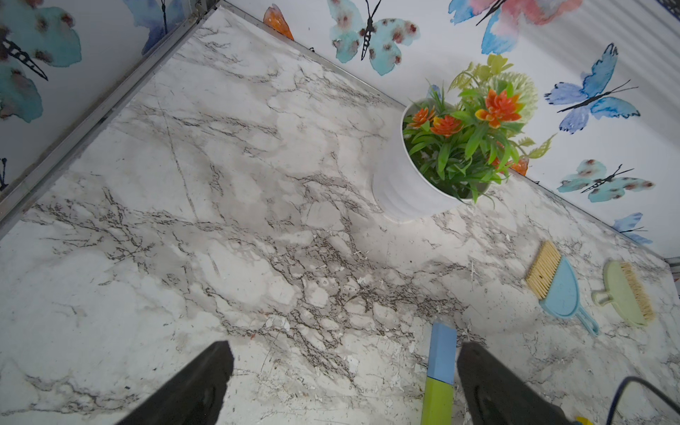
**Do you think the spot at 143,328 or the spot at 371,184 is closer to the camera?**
spot at 143,328

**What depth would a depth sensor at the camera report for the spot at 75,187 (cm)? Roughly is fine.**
25

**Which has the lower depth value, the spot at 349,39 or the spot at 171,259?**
spot at 171,259

